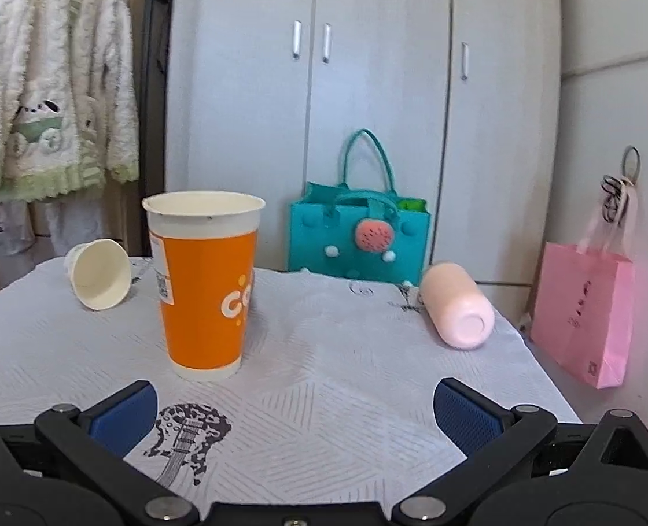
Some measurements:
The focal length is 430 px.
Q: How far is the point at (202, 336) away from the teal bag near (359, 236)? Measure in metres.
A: Roughly 0.591 metres
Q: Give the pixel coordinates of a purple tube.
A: Not in the image
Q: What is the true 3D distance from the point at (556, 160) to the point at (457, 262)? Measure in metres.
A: Roughly 0.429 metres
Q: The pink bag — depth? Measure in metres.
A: Roughly 0.787 metres
